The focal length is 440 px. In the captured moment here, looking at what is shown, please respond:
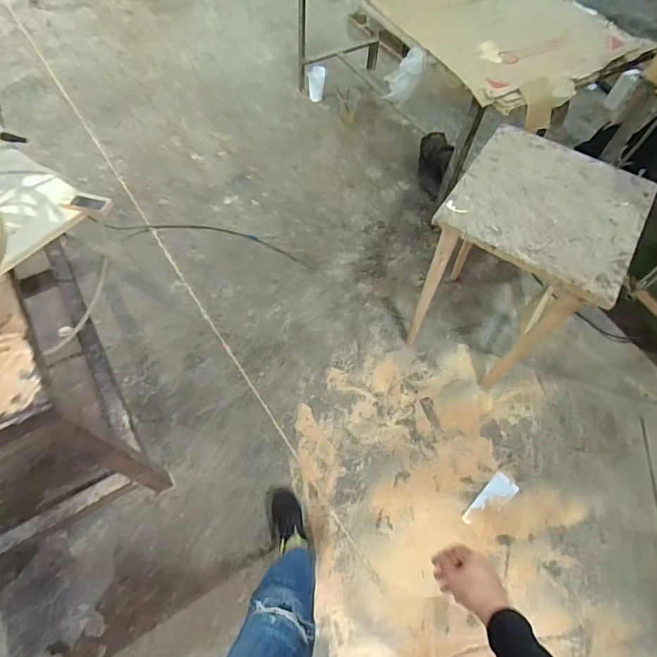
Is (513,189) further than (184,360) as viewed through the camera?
No

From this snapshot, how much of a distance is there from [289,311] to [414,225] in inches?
28.02

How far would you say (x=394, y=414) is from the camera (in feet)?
4.945

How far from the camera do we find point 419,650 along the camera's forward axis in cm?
118.4

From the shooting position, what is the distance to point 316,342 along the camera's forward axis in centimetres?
163.0

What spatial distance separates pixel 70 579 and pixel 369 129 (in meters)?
2.272

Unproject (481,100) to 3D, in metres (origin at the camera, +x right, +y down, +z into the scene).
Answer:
(0.449, -0.668, 1.285)

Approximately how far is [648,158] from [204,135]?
2.050 meters

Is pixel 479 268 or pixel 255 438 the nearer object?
pixel 255 438

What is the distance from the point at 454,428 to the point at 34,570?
52.24 inches

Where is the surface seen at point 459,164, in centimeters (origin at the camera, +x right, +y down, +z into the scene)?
(49.1, -61.3, 164.0)

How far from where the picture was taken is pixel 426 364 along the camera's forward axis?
5.310 feet

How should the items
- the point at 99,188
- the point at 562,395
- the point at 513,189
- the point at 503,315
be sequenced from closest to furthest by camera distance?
the point at 513,189, the point at 562,395, the point at 503,315, the point at 99,188

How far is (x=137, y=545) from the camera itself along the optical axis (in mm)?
1285

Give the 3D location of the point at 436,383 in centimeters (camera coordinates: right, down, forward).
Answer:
(38.6, 19.9, 157.6)

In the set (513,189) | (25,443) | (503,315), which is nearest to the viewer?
(513,189)

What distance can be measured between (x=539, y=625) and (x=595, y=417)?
0.699m

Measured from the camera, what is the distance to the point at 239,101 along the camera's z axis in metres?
2.338

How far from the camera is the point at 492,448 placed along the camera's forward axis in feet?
4.807

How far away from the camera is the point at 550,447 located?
57.86 inches

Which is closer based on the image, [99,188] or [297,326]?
[297,326]

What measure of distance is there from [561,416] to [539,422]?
0.288ft

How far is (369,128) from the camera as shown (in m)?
2.332
